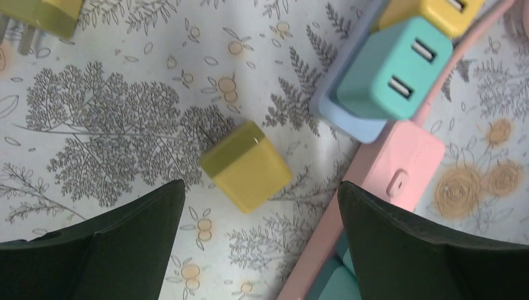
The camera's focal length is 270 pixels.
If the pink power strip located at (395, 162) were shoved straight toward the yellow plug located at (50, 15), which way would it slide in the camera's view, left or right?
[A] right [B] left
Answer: [B]
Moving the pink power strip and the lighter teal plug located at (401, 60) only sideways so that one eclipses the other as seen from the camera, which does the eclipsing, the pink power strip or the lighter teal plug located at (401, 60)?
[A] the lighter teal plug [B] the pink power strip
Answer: [A]
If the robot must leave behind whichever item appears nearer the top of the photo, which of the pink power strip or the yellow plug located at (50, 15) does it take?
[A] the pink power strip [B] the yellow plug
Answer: [A]
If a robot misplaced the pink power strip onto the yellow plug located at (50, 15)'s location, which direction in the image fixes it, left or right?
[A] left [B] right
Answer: [B]
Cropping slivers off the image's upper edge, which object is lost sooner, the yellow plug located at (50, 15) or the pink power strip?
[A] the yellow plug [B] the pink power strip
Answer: [A]
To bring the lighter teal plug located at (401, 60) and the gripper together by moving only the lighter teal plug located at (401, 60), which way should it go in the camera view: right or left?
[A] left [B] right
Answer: [A]
